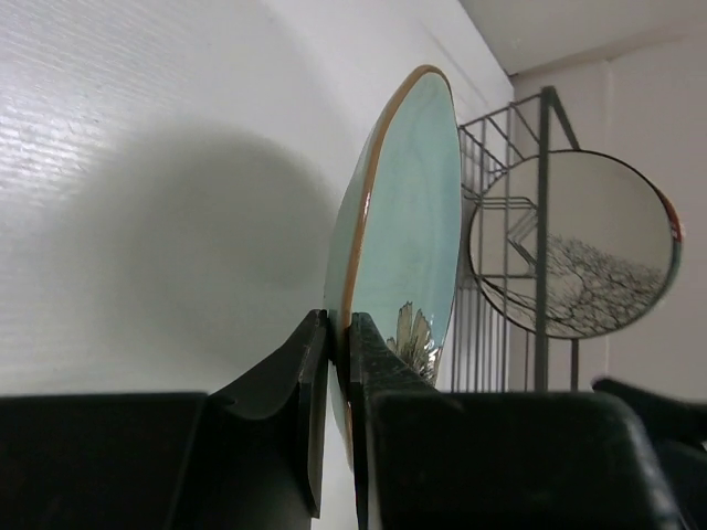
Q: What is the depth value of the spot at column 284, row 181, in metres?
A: It's roughly 0.265 metres from the lens.
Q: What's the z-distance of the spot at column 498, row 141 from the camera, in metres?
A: 0.664 metres or so.
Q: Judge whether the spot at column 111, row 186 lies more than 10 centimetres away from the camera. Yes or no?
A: yes
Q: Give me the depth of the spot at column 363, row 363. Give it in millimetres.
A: I'd estimate 95 millimetres.
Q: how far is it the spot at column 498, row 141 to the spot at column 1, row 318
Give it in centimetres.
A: Looks like 65.6 centimetres.
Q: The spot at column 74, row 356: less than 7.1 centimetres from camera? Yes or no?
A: no
